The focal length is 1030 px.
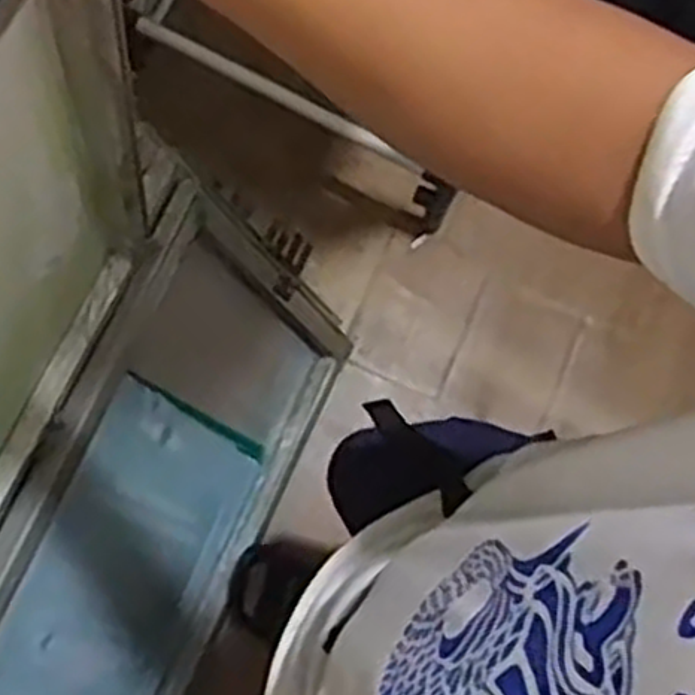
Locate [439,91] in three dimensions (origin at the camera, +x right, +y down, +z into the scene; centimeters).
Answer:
(3.4, -9.7, 38.9)

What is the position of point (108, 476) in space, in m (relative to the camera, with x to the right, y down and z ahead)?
(-0.270, 0.144, 1.142)

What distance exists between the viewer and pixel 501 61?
376 millimetres

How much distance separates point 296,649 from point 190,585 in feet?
2.361

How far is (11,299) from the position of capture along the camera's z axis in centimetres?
78.4

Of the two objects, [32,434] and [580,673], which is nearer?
[580,673]

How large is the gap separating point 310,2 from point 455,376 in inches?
46.43

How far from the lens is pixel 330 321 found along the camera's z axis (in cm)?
144.9

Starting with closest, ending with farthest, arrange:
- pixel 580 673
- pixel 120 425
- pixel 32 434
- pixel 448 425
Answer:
pixel 580 673, pixel 448 425, pixel 32 434, pixel 120 425

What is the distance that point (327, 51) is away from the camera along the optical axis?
39.3cm

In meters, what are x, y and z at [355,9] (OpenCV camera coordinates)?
(0.003, -0.127, 0.380)

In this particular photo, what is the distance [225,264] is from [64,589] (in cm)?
40.8

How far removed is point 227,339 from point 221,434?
142 mm

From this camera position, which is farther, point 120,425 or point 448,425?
point 120,425

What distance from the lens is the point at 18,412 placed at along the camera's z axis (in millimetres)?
948

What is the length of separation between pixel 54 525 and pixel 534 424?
2.368 feet

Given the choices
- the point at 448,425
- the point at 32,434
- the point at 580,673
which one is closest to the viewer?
the point at 580,673

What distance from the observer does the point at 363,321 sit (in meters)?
1.528

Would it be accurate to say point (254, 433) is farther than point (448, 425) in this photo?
Yes

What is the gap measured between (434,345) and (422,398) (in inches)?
3.20

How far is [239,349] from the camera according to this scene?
4.196 ft

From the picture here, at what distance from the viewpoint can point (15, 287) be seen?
0.783 m

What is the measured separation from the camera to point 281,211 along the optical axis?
1.480 meters
